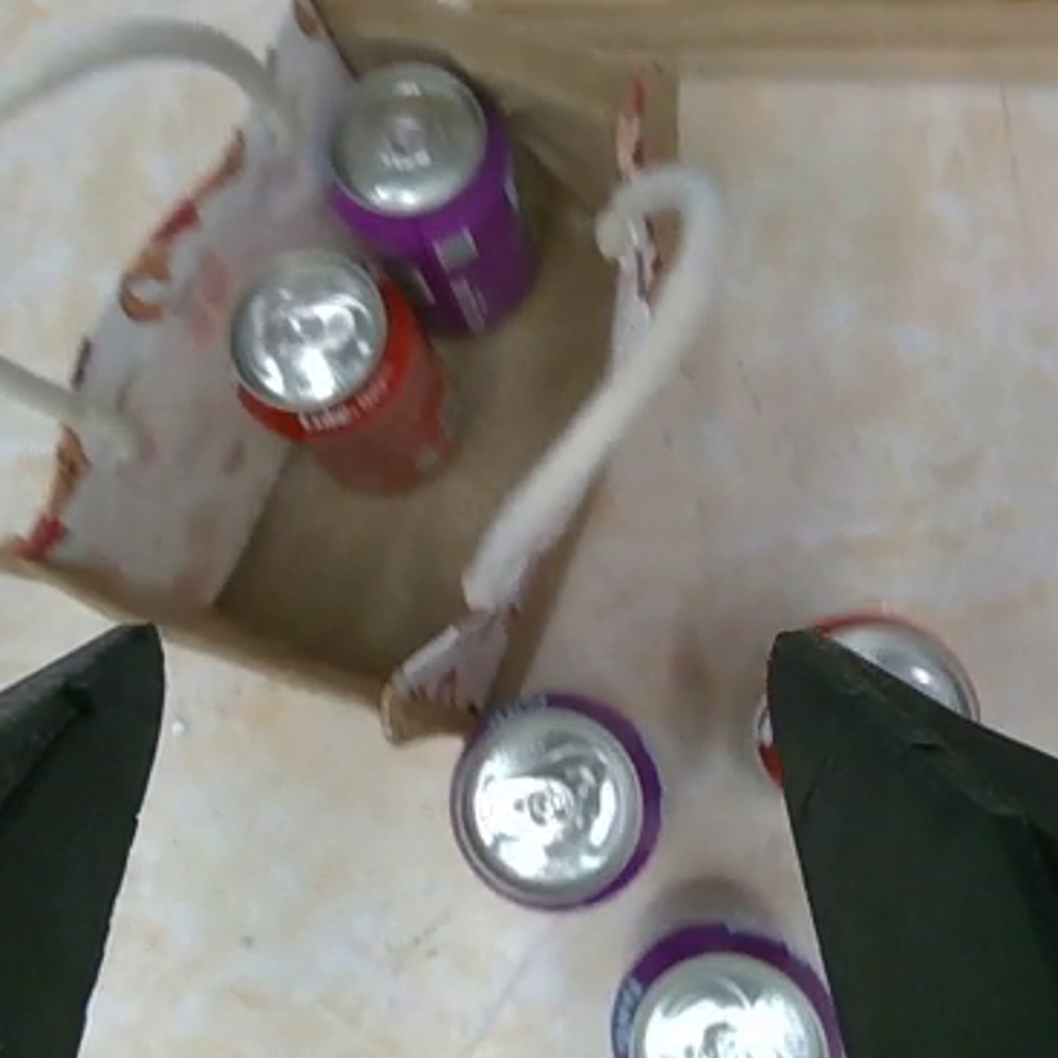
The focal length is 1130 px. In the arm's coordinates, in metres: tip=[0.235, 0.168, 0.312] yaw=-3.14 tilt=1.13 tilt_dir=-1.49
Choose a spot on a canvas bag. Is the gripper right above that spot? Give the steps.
Canvas bag: at (185, 523)
Spot straight below the gripper: (579, 724)
Error right in the image ≈ -0.147 m
Error up in the image ≈ 0.075 m
Image right, in the arm's axes = (cos(yaw), sin(yaw)) = (cos(-3.14), sin(-3.14)) = (-1.000, -0.002)
Image up, in the arm's axes = (-sin(yaw), cos(yaw)) = (0.002, -1.000)
Move = error right × image right + error up × image up = -0.147 × (-1.000, -0.002) + 0.075 × (0.002, -1.000) = (0.147, -0.075) m
New position = tip + move = (0.235, 0.168) + (0.147, -0.075) = (0.382, 0.093) m
Distance to move = √(0.147² + (-0.075)²) = 0.165 m
Lined up (within 0.02 m)? 0.165 ≥ 0.02, so no
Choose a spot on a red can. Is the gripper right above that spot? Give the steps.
Red can: at (338, 373)
Spot straight below the gripper: (579, 724)
Error right in the image ≈ -0.076 m
Error up in the image ≈ 0.111 m
Image right, in the arm's axes = (cos(yaw), sin(yaw)) = (cos(-3.14), sin(-3.14)) = (-1.000, -0.002)
Image up, in the arm's axes = (-sin(yaw), cos(yaw)) = (0.002, -1.000)
Move = error right × image right + error up × image up = -0.076 × (-1.000, -0.002) + 0.111 × (0.002, -1.000) = (0.076, -0.111) m
New position = tip + move = (0.235, 0.168) + (0.076, -0.111) = (0.311, 0.057) m
Distance to move = √(0.076² + (-0.111)²) = 0.135 m
Lined up (within 0.02 m)? 0.135 ≥ 0.02, so no
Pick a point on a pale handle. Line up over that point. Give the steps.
Pale handle: at (122, 41)
Spot straight below the gripper: (579, 724)
Error right in the image ≈ -0.106 m
Error up in the image ≈ 0.166 m
Image right, in the arm's axes = (cos(yaw), sin(yaw)) = (cos(-3.14), sin(-3.14)) = (-1.000, -0.002)
Image up, in the arm's axes = (-sin(yaw), cos(yaw)) = (0.002, -1.000)
Move = error right × image right + error up × image up = -0.106 × (-1.000, -0.002) + 0.166 × (0.002, -1.000) = (0.106, -0.166) m
New position = tip + move = (0.235, 0.168) + (0.106, -0.166) = (0.341, 0.002) m
Distance to move = √(0.106² + (-0.166)²) = 0.197 m
Lined up before moving (within 0.02 m)? 0.197 ≥ 0.02, so no
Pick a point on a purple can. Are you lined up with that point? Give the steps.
Purple can: at (422, 157)
Spot straight below the gripper: (579, 724)
Error right in the image ≈ -0.049 m
Error up in the image ≈ 0.186 m
Image right, in the arm's axes = (cos(yaw), sin(yaw)) = (cos(-3.14), sin(-3.14)) = (-1.000, -0.002)
Image up, in the arm's axes = (-sin(yaw), cos(yaw)) = (0.002, -1.000)
Move = error right × image right + error up × image up = -0.049 × (-1.000, -0.002) + 0.186 × (0.002, -1.000) = (0.049, -0.186) m
New position = tip + move = (0.235, 0.168) + (0.049, -0.186) = (0.284, -0.018) m
Distance to move = √(0.049² + (-0.186)²) = 0.192 m
Lined up (within 0.02 m)? 0.192 ≥ 0.02, so no
